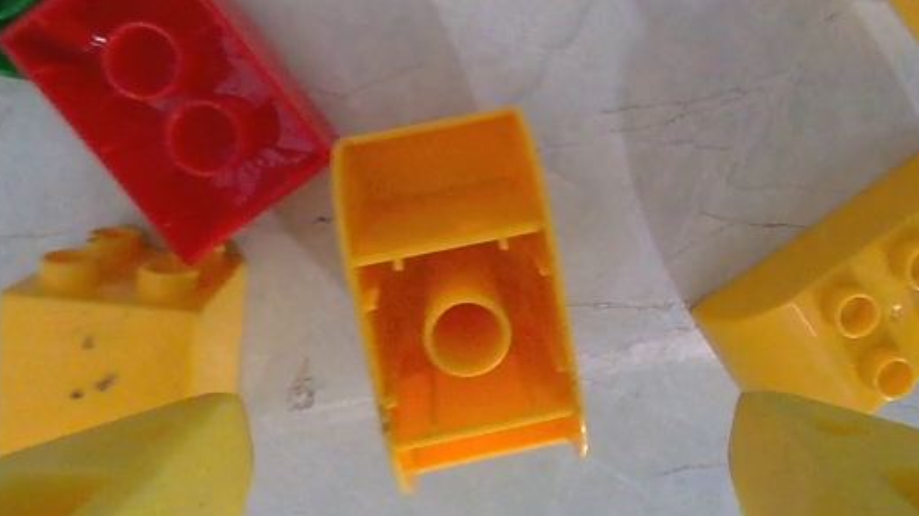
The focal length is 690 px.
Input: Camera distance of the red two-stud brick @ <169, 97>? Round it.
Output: about 5 inches
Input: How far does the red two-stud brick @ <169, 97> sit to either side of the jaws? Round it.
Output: 2 inches left
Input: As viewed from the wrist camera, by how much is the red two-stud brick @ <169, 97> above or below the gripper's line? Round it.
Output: 1 inch up
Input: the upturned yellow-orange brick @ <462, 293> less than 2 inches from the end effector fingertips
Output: yes
